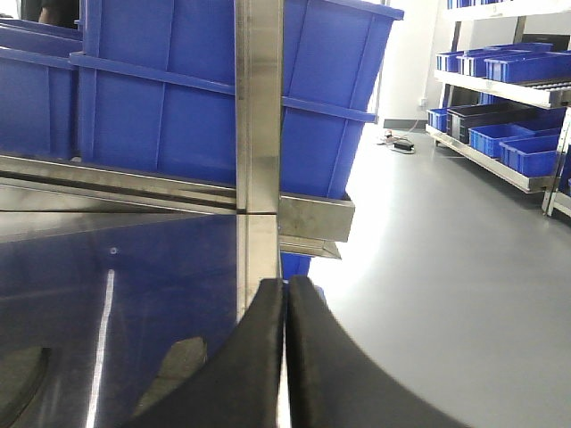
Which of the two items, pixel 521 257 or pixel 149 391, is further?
pixel 521 257

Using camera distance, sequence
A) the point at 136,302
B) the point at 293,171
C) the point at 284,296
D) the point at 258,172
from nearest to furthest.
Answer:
the point at 284,296
the point at 136,302
the point at 258,172
the point at 293,171

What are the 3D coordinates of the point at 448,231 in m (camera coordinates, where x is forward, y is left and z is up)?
(3.172, -1.148, -0.219)

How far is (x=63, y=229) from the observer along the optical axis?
587mm

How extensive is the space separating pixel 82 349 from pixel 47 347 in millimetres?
30

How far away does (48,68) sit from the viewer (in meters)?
0.698

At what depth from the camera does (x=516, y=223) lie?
3.315 m

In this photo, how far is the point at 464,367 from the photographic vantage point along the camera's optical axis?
6.317 ft

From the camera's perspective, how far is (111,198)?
66.1 cm

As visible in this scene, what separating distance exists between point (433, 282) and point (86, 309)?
2398 millimetres

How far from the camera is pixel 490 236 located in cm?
311.0

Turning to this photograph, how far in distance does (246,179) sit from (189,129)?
0.466ft

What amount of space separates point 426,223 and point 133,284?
120.70 inches

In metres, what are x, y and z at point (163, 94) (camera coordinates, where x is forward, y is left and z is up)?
(0.689, 0.195, 0.166)

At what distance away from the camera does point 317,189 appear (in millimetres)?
784

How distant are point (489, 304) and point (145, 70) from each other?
2261 mm

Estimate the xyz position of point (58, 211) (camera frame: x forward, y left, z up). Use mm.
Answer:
(647, 336, -16)

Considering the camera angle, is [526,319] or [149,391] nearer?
[149,391]

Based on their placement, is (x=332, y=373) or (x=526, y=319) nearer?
(x=332, y=373)

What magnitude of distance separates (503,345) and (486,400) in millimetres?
400

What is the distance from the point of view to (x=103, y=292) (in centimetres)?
44.6

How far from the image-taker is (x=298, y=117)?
2.390 ft

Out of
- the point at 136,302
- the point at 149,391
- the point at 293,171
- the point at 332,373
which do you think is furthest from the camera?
the point at 293,171
